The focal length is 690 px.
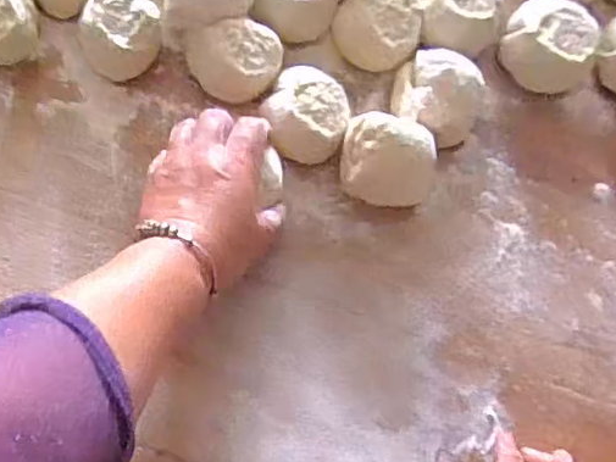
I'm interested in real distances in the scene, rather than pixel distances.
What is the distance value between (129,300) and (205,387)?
0.451 feet

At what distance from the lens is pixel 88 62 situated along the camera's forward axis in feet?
1.790

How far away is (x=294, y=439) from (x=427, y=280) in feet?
0.518

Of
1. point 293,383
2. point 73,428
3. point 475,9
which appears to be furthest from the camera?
point 475,9

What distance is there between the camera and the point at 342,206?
0.548 meters

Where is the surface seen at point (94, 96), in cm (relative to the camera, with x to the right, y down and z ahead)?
(-16.9, -10.6, 54.3)

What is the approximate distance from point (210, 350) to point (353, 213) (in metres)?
0.152

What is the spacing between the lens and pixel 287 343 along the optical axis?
518 mm

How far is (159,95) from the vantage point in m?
0.552

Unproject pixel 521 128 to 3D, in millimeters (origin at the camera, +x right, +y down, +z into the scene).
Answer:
(164, -78, 584)

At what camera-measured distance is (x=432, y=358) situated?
533 millimetres

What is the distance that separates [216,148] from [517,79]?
257 millimetres

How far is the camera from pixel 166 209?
1.467 ft

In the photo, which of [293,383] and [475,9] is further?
[475,9]

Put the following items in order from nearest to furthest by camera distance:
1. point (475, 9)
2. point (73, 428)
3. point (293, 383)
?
point (73, 428)
point (293, 383)
point (475, 9)

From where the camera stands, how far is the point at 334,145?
1.738 ft

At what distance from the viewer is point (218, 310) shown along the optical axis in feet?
1.671

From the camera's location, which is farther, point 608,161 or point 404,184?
point 608,161

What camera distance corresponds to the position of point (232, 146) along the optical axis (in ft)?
1.557

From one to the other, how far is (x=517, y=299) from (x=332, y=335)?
0.475 feet

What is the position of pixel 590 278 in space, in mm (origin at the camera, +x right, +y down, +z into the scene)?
(213, 39, 564)

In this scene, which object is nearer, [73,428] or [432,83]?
[73,428]

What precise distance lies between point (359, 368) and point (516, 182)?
0.192 meters
